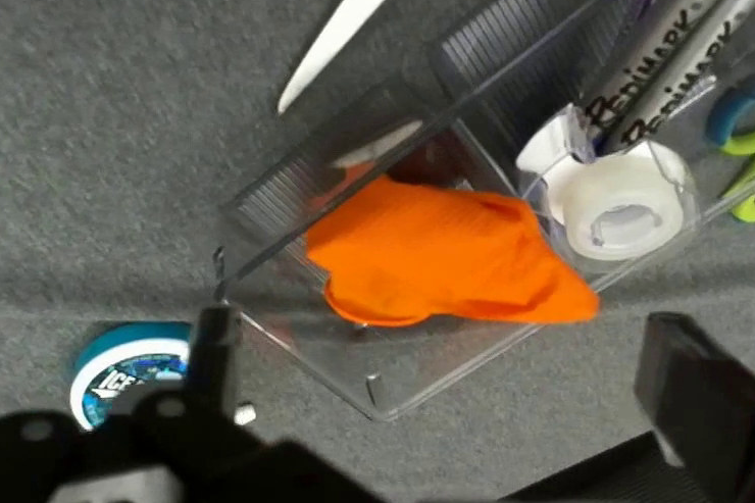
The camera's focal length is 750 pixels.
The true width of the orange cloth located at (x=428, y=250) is 5.0 cm.
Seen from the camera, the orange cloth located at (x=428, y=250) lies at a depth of 27.1 cm.
